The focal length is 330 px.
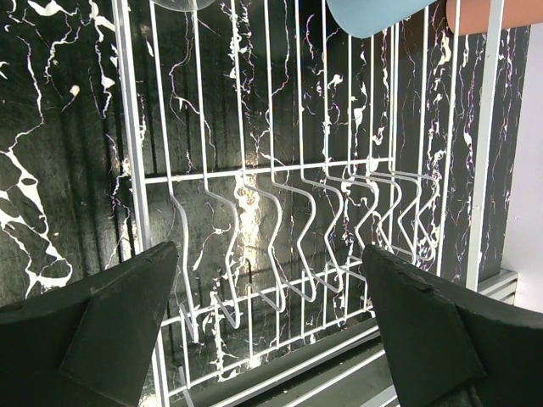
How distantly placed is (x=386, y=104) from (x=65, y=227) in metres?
0.346

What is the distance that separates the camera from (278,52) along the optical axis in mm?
295

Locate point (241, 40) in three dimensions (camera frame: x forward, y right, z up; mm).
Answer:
(273, -26, 138)

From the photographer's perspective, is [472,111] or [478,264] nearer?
[478,264]

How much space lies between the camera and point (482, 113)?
0.296 meters

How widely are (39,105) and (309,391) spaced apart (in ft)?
1.242

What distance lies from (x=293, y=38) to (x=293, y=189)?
0.139 metres

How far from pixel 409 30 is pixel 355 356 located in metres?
0.407

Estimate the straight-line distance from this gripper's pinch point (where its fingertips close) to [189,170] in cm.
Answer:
14.1

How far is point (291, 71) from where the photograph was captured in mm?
306

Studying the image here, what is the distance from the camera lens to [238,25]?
10.64 inches

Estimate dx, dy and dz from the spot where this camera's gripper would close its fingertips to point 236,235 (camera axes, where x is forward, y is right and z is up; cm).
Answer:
(14.7, -3.1, -0.6)

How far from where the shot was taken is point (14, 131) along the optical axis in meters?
0.200

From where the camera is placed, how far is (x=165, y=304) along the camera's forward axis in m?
0.137

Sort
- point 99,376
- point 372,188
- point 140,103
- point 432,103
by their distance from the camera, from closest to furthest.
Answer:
point 99,376
point 140,103
point 372,188
point 432,103

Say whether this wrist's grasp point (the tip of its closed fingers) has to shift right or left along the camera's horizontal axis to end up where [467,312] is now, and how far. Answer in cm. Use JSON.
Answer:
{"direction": "right", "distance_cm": 4.5}

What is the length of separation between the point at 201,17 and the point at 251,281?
22.9cm

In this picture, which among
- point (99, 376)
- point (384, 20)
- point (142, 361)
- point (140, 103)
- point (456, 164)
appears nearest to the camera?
point (99, 376)

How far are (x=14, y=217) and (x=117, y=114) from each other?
93mm

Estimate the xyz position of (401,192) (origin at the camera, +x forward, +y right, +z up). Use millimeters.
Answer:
(427, 167, 18)

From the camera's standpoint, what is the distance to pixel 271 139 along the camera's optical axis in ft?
0.992

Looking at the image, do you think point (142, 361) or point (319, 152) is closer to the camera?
point (142, 361)

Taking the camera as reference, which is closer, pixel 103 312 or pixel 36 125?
pixel 103 312

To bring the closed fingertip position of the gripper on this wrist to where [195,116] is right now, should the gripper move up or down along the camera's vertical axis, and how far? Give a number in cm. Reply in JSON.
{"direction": "up", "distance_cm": 9.1}

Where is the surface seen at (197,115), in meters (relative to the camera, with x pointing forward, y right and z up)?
(0.262, -0.060, 0.072)

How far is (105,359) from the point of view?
0.088 metres

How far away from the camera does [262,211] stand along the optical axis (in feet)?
1.017
